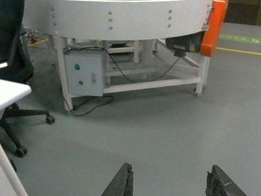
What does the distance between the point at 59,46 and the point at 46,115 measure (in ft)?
1.696

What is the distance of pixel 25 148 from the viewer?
1.712 meters

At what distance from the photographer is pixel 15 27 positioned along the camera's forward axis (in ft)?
4.997

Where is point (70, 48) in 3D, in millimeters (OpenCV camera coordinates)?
(-428, -356, 1988)

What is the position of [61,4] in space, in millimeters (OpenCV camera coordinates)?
(-418, -562, 1694)

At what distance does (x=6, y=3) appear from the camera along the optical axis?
142.0 cm

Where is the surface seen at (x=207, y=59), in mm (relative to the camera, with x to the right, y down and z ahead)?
(642, -322, 2270)

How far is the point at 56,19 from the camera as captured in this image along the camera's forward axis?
1743 mm

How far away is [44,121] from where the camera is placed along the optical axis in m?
2.037

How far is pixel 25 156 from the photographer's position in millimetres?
1674

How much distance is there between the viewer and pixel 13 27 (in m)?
1.519

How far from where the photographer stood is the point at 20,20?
1.551 meters

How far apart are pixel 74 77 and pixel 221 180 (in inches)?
75.76

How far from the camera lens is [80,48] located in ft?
6.443
